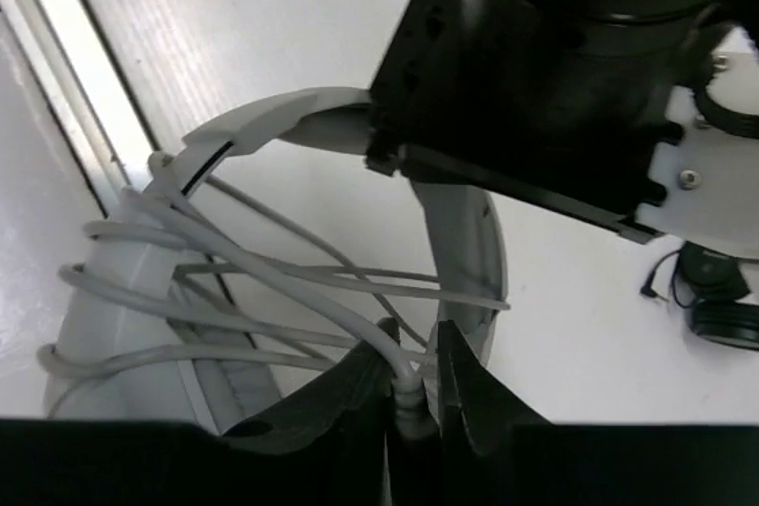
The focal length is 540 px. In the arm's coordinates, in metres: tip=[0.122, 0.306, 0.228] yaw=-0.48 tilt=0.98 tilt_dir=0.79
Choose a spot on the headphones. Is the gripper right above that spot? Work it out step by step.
Headphones: pixel (99, 335)
Going straight down, the gripper lands at: (295, 306)
Error right in the picture ≈ -0.080 m
Error up in the picture ≈ -0.001 m
Picture right, in the arm's axes = (cos(yaw), sin(yaw)) = (cos(-0.48), sin(-0.48)) = (0.887, -0.462)
Picture up, in the arm's axes = (-sin(yaw), cos(yaw)) = (0.462, 0.887)
Move = error right × picture right + error up × picture up = -0.080 × (0.887, -0.462) + (-0.001) × (0.462, 0.887) = (-0.071, 0.036) m
Target = tip + move = (0.122, 0.306) + (-0.071, 0.036) = (0.051, 0.342) m
Length of the move = √((-0.071)² + 0.036²) = 0.080 m
Lined up (within 0.02 m)? 0.080 ≥ 0.02, so no
